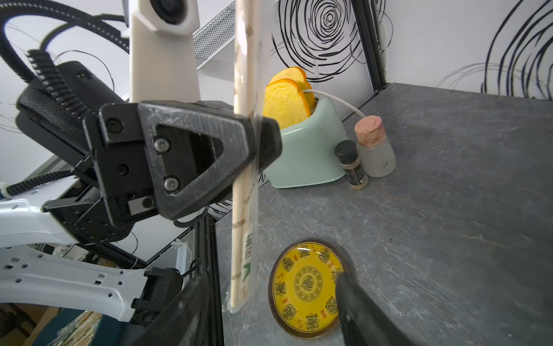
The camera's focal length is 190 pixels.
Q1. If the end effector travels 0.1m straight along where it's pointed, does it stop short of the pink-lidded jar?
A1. Yes.

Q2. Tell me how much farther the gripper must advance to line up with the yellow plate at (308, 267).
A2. About 0.19m along the axis.

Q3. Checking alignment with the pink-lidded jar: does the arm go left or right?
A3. The pink-lidded jar? right.

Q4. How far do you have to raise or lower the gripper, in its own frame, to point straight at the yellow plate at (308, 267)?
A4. Go 0.22m down.

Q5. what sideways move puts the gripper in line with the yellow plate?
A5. I'd say 0.07m to the right.

